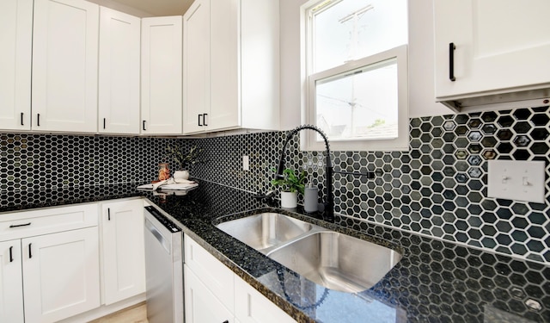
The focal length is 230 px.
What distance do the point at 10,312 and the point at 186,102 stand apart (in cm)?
178

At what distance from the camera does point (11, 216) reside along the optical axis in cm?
142

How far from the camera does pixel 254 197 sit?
1.65 m

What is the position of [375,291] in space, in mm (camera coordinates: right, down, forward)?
(246, 319, 575)

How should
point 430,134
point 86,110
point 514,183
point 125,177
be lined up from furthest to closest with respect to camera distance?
1. point 125,177
2. point 86,110
3. point 430,134
4. point 514,183

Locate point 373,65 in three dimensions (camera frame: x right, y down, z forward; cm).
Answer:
(48, -47, 115)

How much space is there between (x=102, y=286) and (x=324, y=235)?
1760 millimetres

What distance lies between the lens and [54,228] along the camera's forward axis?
61.2 inches

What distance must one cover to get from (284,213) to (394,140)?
0.67m

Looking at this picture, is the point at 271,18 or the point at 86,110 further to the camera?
the point at 86,110

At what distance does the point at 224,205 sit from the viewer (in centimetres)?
144

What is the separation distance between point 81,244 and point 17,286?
0.36 meters

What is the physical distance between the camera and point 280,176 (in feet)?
3.82

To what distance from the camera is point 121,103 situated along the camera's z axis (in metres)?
2.07

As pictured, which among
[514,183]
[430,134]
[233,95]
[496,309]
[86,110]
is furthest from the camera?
[86,110]

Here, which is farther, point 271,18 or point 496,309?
point 271,18

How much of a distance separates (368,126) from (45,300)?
7.52 ft

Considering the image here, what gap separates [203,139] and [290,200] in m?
1.67

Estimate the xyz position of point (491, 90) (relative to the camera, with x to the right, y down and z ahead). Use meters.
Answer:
(0.50, -0.16, 0.54)

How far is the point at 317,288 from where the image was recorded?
590 mm

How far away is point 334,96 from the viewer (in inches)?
53.1

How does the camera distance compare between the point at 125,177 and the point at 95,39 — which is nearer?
the point at 95,39

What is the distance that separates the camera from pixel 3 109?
1.61m
